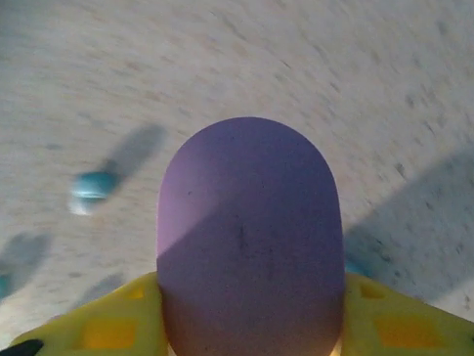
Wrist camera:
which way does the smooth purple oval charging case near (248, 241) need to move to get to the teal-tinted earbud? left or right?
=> Left.
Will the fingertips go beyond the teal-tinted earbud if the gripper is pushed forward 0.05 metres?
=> No.
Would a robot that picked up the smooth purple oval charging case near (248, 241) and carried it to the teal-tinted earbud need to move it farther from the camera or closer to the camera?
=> Farther.
